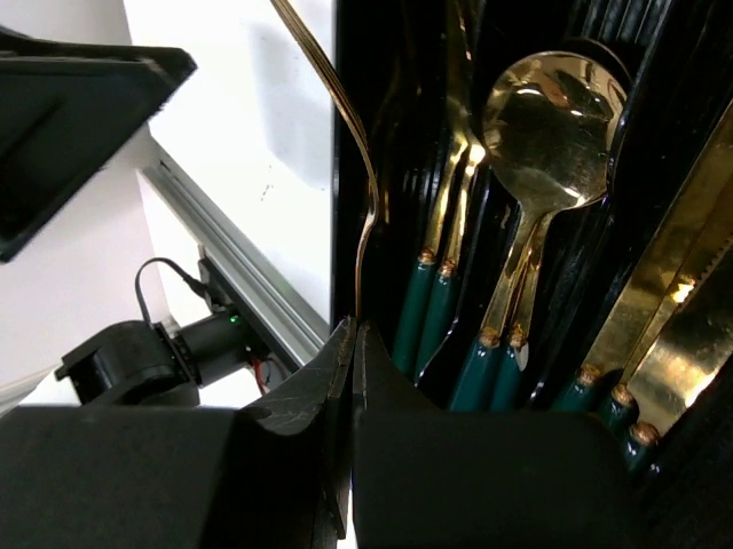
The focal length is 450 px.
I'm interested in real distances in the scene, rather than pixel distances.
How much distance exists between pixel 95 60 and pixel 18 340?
65.4 cm

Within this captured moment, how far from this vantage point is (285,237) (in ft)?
1.085

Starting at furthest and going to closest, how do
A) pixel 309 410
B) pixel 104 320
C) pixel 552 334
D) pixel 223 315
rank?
pixel 104 320, pixel 223 315, pixel 552 334, pixel 309 410

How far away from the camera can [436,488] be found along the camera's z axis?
3.0 cm

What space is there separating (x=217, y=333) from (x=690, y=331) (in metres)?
0.386

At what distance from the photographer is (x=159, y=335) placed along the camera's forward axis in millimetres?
419

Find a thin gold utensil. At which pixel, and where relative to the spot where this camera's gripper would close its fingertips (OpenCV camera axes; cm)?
(372, 192), offset (0.4, -4.8, 1.9)

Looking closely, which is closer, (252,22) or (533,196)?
(533,196)

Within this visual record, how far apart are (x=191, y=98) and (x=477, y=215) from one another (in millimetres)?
315

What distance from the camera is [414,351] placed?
0.713ft

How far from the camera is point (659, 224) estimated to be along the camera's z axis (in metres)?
0.120

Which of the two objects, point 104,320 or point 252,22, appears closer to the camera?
point 252,22

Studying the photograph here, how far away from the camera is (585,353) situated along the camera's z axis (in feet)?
0.507

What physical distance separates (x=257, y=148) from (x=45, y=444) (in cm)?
30.9

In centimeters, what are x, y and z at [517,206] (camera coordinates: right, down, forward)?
(4.8, -2.2, 15.4)

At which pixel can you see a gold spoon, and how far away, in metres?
[550,114], 0.117 metres

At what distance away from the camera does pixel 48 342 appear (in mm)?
661

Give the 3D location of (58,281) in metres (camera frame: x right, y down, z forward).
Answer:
(-0.443, 0.015, 0.620)

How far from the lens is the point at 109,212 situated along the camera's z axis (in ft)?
1.991
